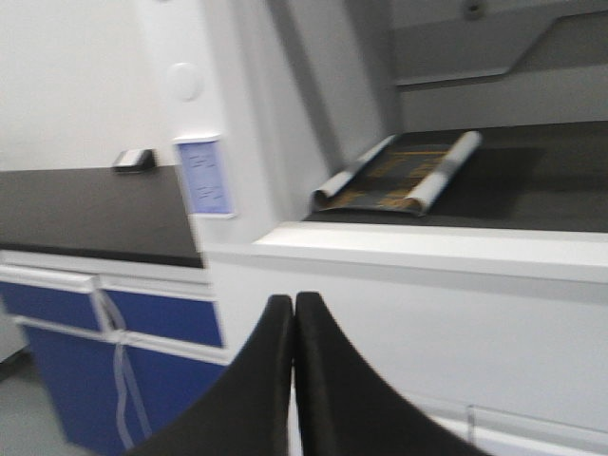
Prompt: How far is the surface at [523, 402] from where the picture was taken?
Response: 565 mm

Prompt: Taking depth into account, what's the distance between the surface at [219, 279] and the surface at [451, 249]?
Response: 351 mm

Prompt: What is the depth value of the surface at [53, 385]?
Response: 1384 mm

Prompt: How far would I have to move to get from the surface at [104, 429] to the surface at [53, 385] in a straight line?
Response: 203 mm

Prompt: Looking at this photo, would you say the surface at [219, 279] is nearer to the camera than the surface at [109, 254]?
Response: yes

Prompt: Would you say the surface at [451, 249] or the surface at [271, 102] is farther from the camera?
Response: the surface at [271, 102]

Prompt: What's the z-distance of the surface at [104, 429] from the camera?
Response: 1347 mm

